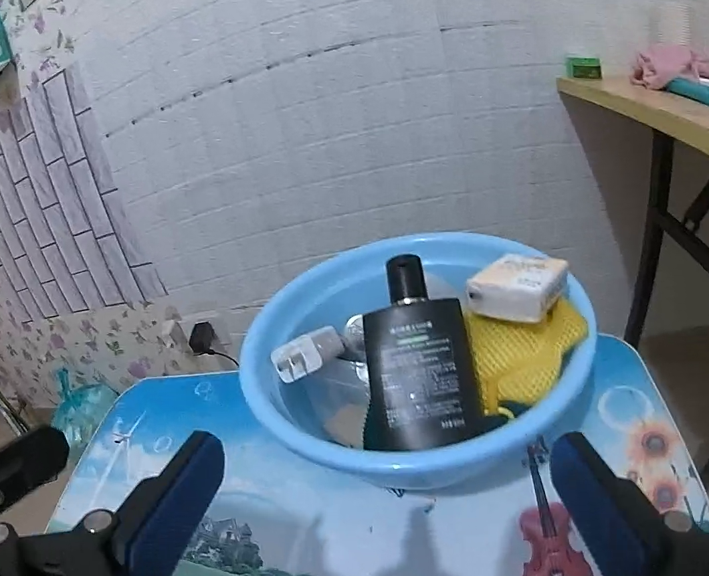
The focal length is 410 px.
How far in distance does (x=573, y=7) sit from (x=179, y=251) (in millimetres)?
926

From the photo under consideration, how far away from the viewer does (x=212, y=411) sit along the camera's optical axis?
1.280 ft

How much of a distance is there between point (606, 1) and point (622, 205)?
0.423 m

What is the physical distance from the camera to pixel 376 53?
24.19 inches

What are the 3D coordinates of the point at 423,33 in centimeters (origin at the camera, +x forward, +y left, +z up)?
(58.7, -10.5, 43.0)

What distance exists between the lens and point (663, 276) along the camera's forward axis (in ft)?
2.582

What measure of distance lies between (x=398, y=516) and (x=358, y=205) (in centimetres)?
61.0

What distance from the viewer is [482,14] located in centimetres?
55.6

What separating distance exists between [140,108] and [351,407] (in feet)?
2.362

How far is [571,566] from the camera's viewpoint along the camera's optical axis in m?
0.183

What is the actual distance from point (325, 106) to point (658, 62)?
556mm

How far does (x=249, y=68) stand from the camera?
0.640 meters

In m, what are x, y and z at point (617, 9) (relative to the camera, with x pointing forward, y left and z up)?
(0.499, -0.454, 0.518)

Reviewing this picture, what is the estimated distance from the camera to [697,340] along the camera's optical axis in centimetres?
85.3

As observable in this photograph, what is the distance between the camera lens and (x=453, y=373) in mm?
217

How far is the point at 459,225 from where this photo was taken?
0.777 metres

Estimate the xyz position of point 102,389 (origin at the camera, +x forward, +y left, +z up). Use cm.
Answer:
(107.9, 79.5, -29.6)

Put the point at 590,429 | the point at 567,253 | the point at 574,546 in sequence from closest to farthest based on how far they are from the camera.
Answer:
the point at 574,546
the point at 590,429
the point at 567,253

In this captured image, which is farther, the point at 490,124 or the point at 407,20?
the point at 490,124

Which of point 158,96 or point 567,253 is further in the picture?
point 567,253

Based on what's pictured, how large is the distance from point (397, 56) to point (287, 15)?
203 millimetres

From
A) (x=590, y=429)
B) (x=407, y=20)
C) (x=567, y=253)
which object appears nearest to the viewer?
(x=590, y=429)

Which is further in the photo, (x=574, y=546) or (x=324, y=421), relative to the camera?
(x=324, y=421)
